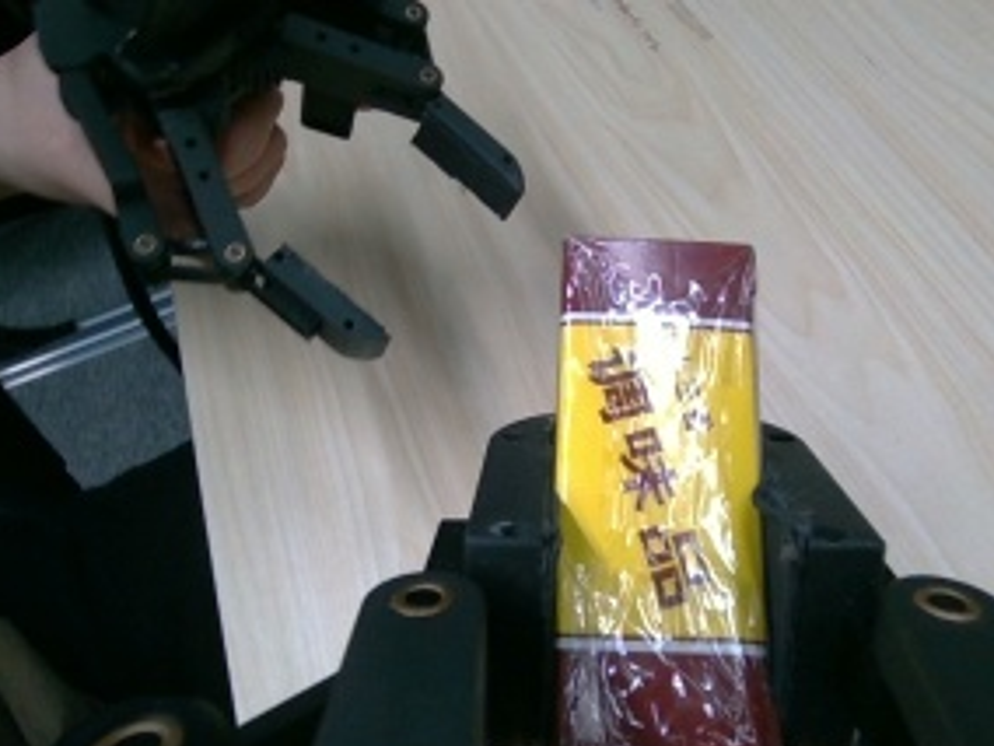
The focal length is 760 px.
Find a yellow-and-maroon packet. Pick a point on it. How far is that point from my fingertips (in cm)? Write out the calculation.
Where the fingertips would meet: at (622, 464), depth: about 11.2 cm
Yellow-and-maroon packet: at (663, 674), depth: about 8.1 cm
Forward = object depth - fingertip depth = 8.1 - 11.2 = -3.1 cm
Right of the fingertips: about 0.2 cm
Down from the fingertips: about 2.0 cm
Straight-line distance = sqrt(forward^2 + right^2 + down^2) = sqrt((-3.1)^2 + 0.2^2 + 2.0^2) = 3.7 cm
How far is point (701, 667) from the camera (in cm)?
8.1
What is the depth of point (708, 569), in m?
0.085
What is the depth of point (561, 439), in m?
0.092
